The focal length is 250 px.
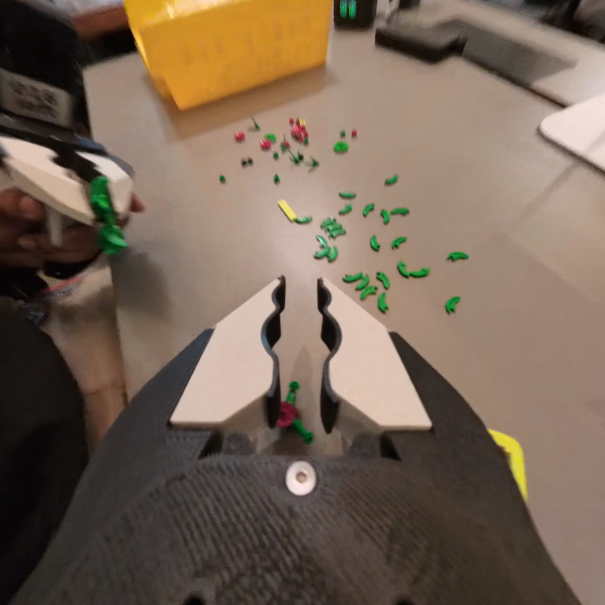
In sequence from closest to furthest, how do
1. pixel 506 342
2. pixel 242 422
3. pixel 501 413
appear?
pixel 242 422
pixel 501 413
pixel 506 342

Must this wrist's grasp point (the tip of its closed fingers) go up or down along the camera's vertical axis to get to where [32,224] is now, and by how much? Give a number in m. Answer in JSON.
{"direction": "up", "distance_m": 0.048}

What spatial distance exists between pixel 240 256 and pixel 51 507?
9.30 inches

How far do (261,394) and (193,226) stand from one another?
269mm

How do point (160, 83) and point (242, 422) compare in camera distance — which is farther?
point (160, 83)

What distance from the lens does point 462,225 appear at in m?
0.257

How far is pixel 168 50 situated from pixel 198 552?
508 mm

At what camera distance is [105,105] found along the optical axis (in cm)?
43.0

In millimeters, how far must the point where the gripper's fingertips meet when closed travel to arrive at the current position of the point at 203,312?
127

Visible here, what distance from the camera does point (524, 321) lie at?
8.16 inches

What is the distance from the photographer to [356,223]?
0.885 ft

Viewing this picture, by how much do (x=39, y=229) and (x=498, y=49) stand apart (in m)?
0.667

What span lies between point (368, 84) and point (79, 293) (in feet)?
1.657

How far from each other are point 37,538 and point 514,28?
87.1 cm

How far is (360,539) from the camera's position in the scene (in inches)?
1.67

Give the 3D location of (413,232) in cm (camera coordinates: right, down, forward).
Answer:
(11.3, -7.2, 25.8)

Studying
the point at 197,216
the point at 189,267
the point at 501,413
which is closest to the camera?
the point at 501,413

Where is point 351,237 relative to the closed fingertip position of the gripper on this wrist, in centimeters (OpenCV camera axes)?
(5.1, -5.3, 10.9)

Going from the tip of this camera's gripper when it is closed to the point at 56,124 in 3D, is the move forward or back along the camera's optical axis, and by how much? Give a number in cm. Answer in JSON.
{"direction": "forward", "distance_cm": 6.6}

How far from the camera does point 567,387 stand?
0.183 meters

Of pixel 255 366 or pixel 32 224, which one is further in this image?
pixel 32 224

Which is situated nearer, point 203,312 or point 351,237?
point 203,312

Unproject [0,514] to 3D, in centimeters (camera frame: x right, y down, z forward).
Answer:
(-18.9, 13.3, 15.9)

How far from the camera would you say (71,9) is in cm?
49.0

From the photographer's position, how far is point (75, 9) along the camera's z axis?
0.485m

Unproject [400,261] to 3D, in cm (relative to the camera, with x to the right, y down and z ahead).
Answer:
(9.3, -3.9, 24.0)

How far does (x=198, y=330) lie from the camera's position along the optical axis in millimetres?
228
